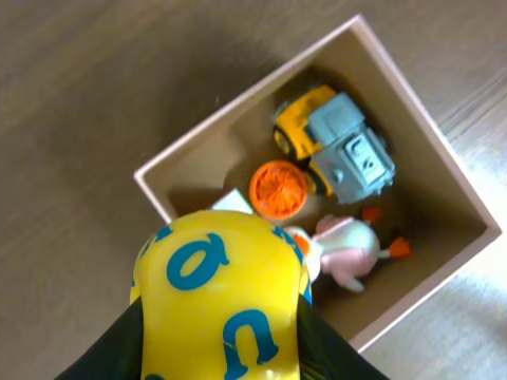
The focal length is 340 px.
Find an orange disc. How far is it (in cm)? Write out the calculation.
Pixel: (278, 189)
Edges: (278, 160), (278, 219)
Apparent span = 219 - 160 = 59 px
Physical span ≈ 5.2 cm
Distance from the camera = focal length · physical span / apparent span = 340 · 5.2 / 59 = 30.0 cm
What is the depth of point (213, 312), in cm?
7.5
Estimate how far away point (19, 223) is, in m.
0.313
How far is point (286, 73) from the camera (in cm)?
24.8
